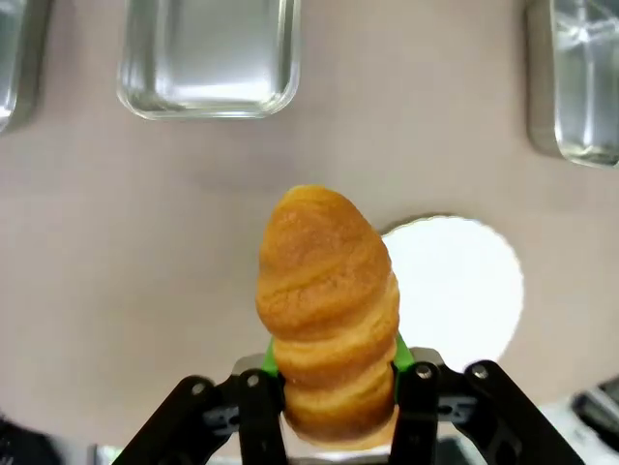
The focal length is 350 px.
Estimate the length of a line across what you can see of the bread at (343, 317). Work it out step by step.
Real size ≈ 4.4 cm
Edges: (259, 314), (398, 319)
Size in pixels = √((398 − 259)² + (319 − 314)²) = 139 px
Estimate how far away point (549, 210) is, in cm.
33.3
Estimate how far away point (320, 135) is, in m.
0.287
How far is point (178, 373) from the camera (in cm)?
33.4
